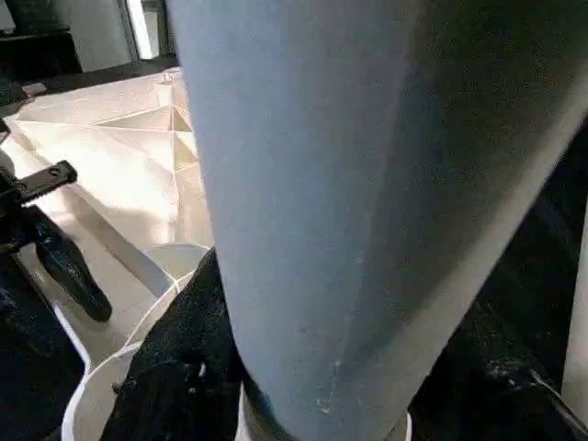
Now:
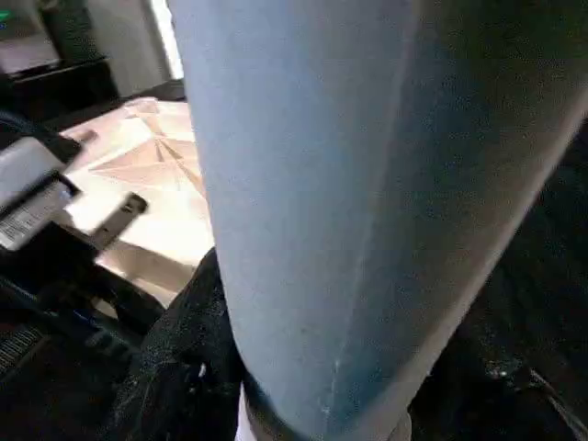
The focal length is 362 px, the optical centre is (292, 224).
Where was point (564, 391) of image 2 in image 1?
hidden
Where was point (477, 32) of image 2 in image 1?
on the gripper
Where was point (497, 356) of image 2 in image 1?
on the gripper
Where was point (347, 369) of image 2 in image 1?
on the gripper
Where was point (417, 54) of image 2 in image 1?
on the gripper
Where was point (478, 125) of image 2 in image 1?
on the gripper
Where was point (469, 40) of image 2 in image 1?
on the gripper
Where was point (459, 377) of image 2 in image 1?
on the gripper
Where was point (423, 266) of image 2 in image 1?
on the gripper
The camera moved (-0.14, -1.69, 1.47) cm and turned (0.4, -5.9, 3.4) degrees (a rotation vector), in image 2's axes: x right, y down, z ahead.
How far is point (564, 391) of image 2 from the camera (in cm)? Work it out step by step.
Match in image 1: hidden, so can't triangulate
Depth ≈ 19.4 cm
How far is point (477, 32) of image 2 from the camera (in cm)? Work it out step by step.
Match in image 1: it moves with the camera, so can't triangulate
Depth ≈ 3.2 cm
